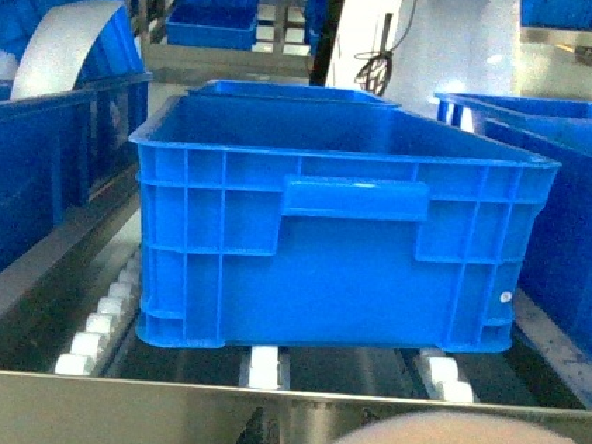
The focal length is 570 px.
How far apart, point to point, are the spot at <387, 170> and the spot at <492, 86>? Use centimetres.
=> 113.7cm or so.
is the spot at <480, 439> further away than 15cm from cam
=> No
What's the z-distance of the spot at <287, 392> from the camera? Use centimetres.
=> Somewhere near 36.5cm.
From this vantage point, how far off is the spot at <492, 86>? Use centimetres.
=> 144.3cm, roughly.
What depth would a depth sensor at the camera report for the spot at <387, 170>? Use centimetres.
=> I'd estimate 42.1cm.
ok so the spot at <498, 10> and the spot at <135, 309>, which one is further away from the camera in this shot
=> Probably the spot at <498, 10>.
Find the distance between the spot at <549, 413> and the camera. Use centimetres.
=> The depth is 37.9cm.
